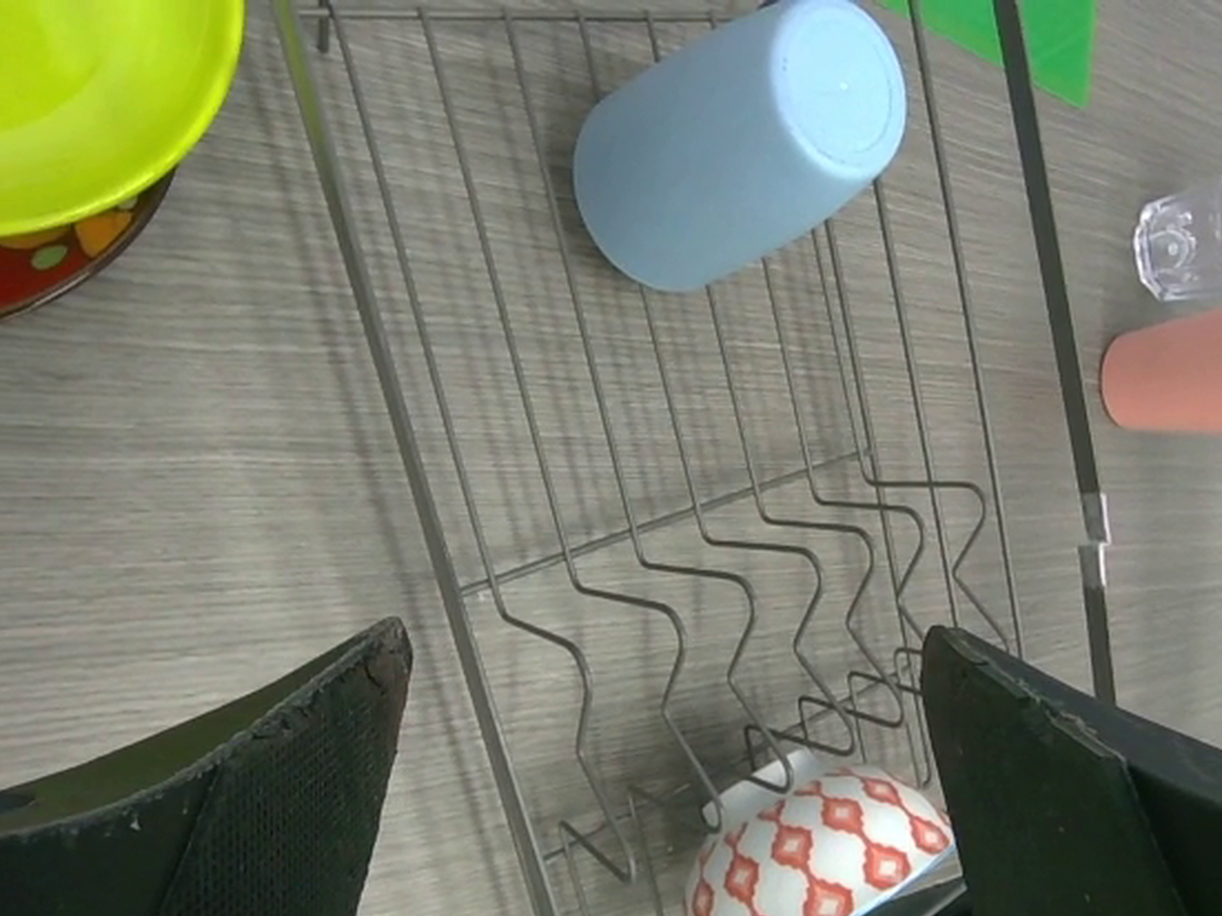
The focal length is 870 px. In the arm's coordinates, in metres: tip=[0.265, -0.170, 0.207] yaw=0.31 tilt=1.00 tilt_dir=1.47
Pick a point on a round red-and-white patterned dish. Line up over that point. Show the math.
Round red-and-white patterned dish: at (797, 863)
Where the gripper would land: (390, 588)
Gap right in the picture ≈ 0.106 m
Gap up in the picture ≈ -0.089 m
Picture right, in the arm's axes = (cos(yaw), sin(yaw)) = (cos(0.31), sin(0.31)) = (0.952, 0.305)
Picture up, in the arm's axes = (-sin(yaw), cos(yaw)) = (-0.305, 0.952)
Move = gap right × picture right + gap up × picture up = 0.106 × (0.952, 0.305) + (-0.089) × (-0.305, 0.952) = (0.128, -0.052) m
Target = tip + move = (0.265, -0.170) + (0.128, -0.052) = (0.393, -0.222) m
Length of the move = √(0.128² + (-0.052)²) = 0.138 m
Lined up before moving (within 0.02 m)? 0.138 ≥ 0.02, so no
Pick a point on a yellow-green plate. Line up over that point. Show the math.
Yellow-green plate: at (103, 89)
Where the gripper would land: (390, 588)
Gap right in the picture ≈ -0.086 m
Gap up in the picture ≈ 0.134 m
Picture right, in the arm's axes = (cos(yaw), sin(yaw)) = (cos(0.31), sin(0.31)) = (0.952, 0.305)
Picture up, in the arm's axes = (-sin(yaw), cos(yaw)) = (-0.305, 0.952)
Move = gap right × picture right + gap up × picture up = -0.086 × (0.952, 0.305) + 0.134 × (-0.305, 0.952) = (-0.123, 0.101) m
Target = tip + move = (0.265, -0.170) + (-0.123, 0.101) = (0.142, -0.069) m
Length of the move = √((-0.123)² + 0.101²) = 0.159 m
Lined up before moving (within 0.02 m)? 0.159 ≥ 0.02, so no
